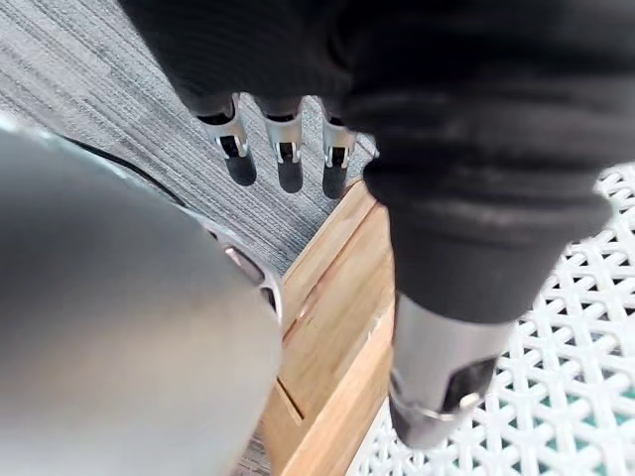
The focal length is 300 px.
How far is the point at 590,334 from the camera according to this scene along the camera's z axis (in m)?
0.135

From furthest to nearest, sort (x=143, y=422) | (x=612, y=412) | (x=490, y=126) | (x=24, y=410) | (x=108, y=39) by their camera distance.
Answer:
(x=108, y=39)
(x=612, y=412)
(x=143, y=422)
(x=24, y=410)
(x=490, y=126)

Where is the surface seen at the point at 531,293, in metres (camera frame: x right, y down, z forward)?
(0.040, 0.009, 0.057)

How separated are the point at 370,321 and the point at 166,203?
7.43 inches

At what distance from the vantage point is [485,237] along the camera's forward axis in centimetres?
4.8

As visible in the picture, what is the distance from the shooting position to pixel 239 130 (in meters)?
0.151

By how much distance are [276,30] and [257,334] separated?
102 millimetres

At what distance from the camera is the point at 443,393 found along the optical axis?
69 millimetres

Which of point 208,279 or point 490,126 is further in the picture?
point 208,279

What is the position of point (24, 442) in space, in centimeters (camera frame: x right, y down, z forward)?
(-6.3, 4.1, 6.2)

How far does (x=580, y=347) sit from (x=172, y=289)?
0.172 metres

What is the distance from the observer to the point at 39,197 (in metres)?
0.070

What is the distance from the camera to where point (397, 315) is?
0.071 metres

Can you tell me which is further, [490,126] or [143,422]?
[143,422]

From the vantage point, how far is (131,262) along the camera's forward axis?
0.272ft

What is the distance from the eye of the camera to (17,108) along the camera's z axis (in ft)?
1.498

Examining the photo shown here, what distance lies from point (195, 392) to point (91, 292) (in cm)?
4.5

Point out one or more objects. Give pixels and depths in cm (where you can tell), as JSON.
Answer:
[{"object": "stand", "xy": [332, 317]}, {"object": "basket wall", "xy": [585, 398], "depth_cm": 12.2}]
